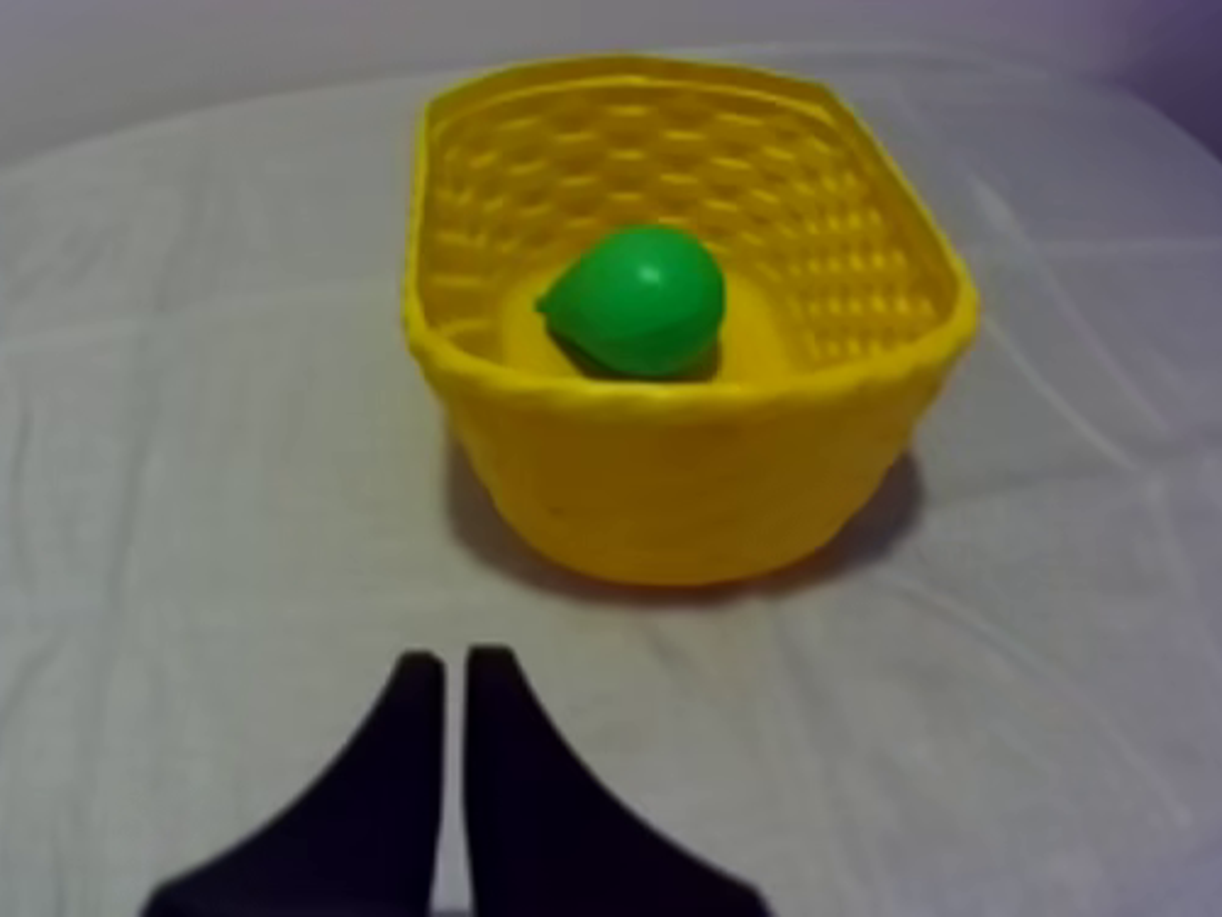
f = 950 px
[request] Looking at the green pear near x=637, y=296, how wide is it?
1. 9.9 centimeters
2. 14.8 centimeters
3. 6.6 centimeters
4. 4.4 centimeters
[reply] 3
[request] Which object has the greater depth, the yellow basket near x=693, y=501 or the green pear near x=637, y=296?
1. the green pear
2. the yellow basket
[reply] 1
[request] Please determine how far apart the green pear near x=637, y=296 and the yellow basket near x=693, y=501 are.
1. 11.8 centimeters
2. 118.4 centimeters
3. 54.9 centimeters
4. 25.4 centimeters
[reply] 1
